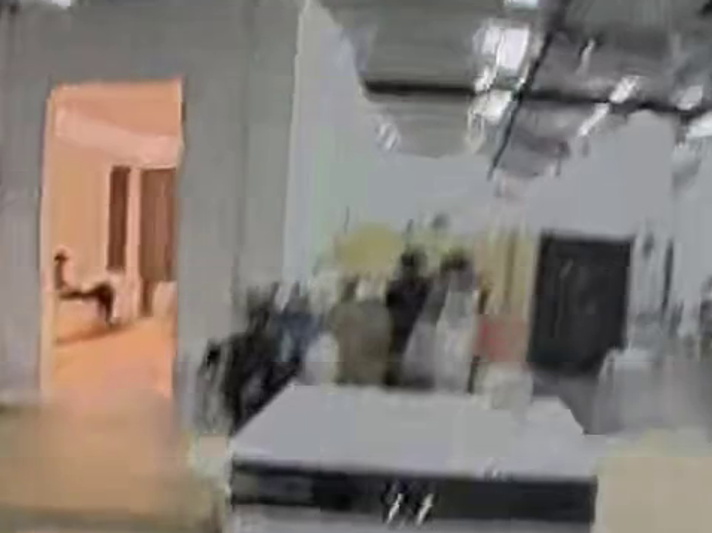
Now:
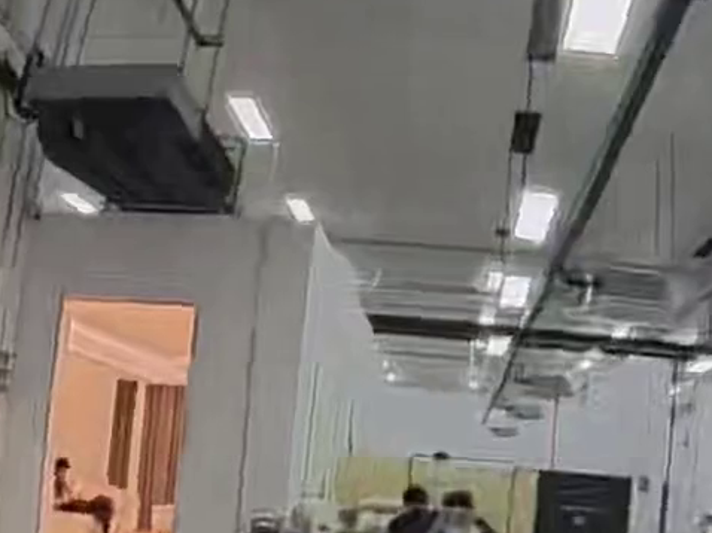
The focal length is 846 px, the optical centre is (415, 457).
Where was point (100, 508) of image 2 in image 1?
[101, 294]
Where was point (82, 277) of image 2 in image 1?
[66, 66]
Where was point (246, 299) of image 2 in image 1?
[234, 75]
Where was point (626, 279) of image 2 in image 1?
[627, 37]
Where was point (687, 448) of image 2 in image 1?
[691, 211]
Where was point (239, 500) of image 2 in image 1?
[236, 277]
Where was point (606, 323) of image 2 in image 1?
[607, 83]
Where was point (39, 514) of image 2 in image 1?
[40, 307]
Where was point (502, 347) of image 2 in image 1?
[501, 108]
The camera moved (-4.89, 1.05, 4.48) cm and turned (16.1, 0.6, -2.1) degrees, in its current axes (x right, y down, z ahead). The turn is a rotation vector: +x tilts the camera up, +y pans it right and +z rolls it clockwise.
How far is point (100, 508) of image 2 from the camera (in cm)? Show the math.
Match in image 1: (101, 294)
Lens distortion: too large to triangulate
Depth ≈ 644.0 cm
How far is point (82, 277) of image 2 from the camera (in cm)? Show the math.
Match in image 1: (66, 66)
Lens distortion: too large to triangulate
Depth ≈ 622.9 cm
